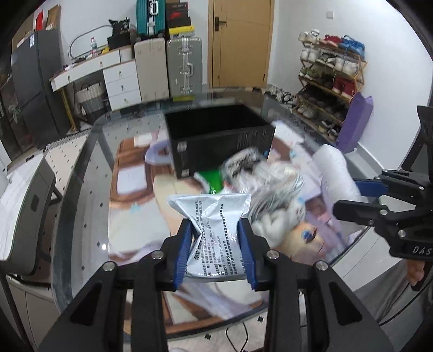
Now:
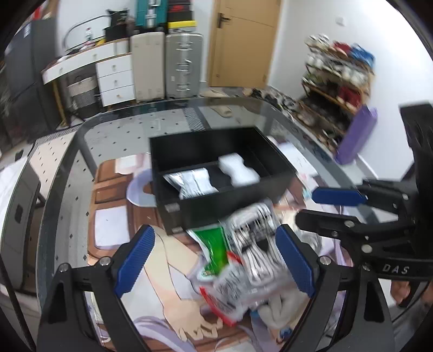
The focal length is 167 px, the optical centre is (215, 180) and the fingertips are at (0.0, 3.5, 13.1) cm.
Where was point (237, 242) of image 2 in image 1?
[230, 172]
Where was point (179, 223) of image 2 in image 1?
[187, 165]
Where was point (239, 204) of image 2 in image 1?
[233, 150]
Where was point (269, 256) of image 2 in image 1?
[253, 174]
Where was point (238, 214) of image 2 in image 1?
[231, 157]
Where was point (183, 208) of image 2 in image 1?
[189, 149]
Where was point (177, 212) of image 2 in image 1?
[185, 153]
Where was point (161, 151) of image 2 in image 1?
[173, 123]
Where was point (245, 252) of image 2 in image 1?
[235, 176]
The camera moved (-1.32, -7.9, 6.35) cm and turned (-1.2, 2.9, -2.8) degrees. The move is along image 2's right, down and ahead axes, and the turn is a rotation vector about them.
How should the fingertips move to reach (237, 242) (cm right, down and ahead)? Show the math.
Same point in image 1: (230, 172)
Lens distortion: small
Corrected for the turn = (230, 172) rotated by (1.2, -2.9, 2.8) degrees = (222, 169)
Shift in y = 169 − 242 = -73 px
Pixels from centre = 169 − 180 = -11 px
Depth = (focal length × move down − pixels from centre × move ahead) / shift = (167 × (-7.9) − (-11) × 6.35) / (-73) = (-1319.3 − (-69.85)) / (-73) = -1249.45 / (-73) = 17.1 cm
Right of the camera ≈ 2.4 cm
Down from the camera ≈ 6.8 cm
Offset = (right, down, depth) − fingertips = (2.4, 6.8, 17.1) − (0.0, 3.5, 13.1) = (2.4, 3.3, 4.0) cm
If I closed now, would that point be between the fingertips? no
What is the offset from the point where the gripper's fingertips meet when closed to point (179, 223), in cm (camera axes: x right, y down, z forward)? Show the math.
Same point in image 1: (187, 165)
Lens distortion: small
Corrected for the turn = (187, 165) rotated by (1.2, -2.9, 2.8) degrees = (179, 160)
Shift in y = 160 − 223 = -63 px
Pixels from centre = 160 − 180 = -20 px
Depth = (focal length × move down − pixels from centre × move ahead) / shift = (167 × (-7.9) − (-20) × 6.35) / (-63) = (-1319.3 − (-127)) / (-63) = -1192.3 / (-63) = 18.9 cm
Right of the camera ≈ -4.2 cm
Down from the camera ≈ 5.1 cm
Offset = (right, down, depth) − fingertips = (-4.2, 5.1, 18.9) − (0.0, 3.5, 13.1) = (-4.2, 1.6, 5.8) cm
If I closed now, would that point be between the fingertips? no
